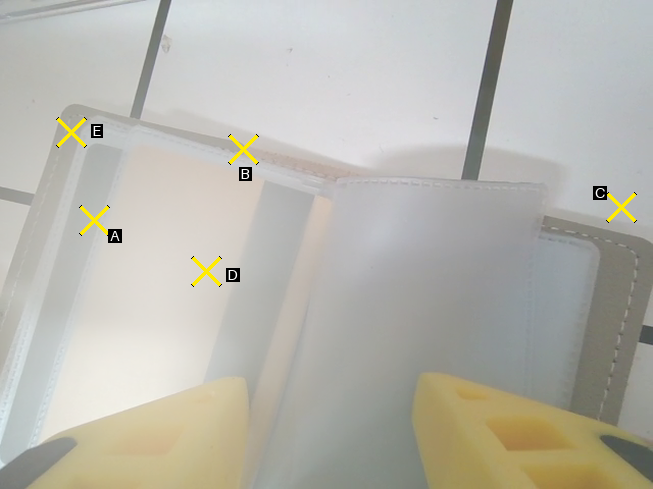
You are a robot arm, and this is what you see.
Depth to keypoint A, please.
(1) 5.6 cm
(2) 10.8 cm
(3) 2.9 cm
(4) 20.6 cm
(2) 10.8 cm
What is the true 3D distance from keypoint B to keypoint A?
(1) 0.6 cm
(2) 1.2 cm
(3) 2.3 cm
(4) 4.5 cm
(4) 4.5 cm
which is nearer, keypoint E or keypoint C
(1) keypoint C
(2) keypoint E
(1) keypoint C
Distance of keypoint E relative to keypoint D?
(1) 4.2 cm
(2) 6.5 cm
(2) 6.5 cm
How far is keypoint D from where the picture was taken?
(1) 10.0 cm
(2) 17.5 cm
(1) 10.0 cm
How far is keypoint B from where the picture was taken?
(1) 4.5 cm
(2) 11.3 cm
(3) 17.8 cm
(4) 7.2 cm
(2) 11.3 cm
